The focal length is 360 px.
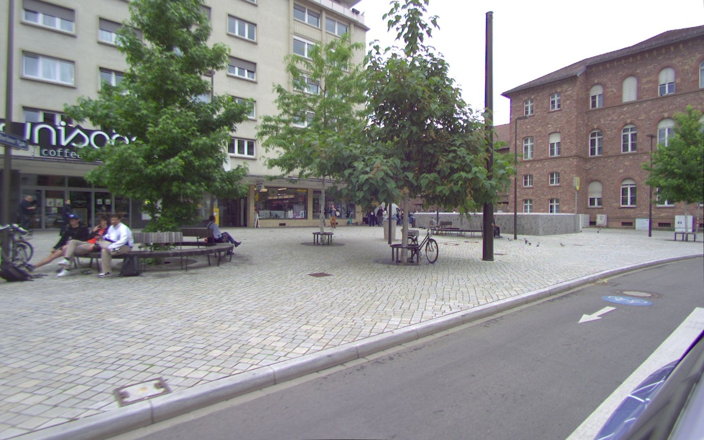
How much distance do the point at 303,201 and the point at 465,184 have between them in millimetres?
22089

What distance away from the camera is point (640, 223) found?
112 ft

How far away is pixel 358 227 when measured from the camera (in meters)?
29.6

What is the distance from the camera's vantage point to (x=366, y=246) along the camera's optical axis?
1513 cm

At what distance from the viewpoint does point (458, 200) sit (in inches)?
444

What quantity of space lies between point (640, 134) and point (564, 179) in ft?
23.9

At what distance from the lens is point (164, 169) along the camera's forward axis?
8890mm

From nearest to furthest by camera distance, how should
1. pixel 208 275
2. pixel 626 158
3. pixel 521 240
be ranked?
pixel 208 275 < pixel 521 240 < pixel 626 158

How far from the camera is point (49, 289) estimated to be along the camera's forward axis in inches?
267

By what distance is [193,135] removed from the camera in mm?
10568

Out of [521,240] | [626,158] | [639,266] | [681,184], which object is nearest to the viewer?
[639,266]

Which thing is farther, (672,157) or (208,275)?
(672,157)

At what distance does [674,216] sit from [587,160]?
894 centimetres

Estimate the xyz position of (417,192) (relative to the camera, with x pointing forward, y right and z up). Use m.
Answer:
(12.81, 2.47, 0.78)

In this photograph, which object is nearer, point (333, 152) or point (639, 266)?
point (333, 152)

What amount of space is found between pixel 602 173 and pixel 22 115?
46.7 meters

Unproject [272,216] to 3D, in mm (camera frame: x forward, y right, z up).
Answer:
(28469, -5876, -85)

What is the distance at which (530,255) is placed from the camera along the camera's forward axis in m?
13.7

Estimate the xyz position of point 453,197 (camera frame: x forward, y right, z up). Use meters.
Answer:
(11.29, 3.29, 0.54)

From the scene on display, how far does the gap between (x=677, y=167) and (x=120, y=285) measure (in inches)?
1089

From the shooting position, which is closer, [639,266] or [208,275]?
[208,275]

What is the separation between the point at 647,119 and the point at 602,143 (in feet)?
25.9

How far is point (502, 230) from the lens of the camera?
89.6ft
